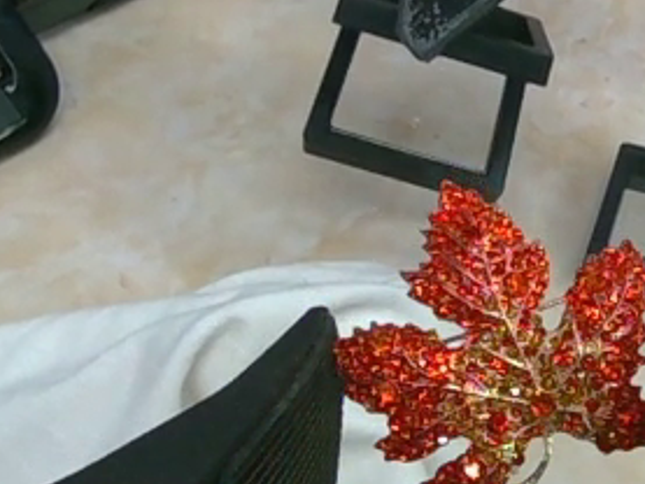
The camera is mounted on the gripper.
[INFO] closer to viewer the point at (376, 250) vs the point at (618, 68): The point at (376, 250)
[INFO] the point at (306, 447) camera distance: 95 millimetres
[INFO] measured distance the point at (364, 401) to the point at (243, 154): 330 millimetres
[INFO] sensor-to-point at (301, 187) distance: 422 millimetres
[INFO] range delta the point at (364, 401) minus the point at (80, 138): -333 millimetres
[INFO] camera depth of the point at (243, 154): 437 millimetres
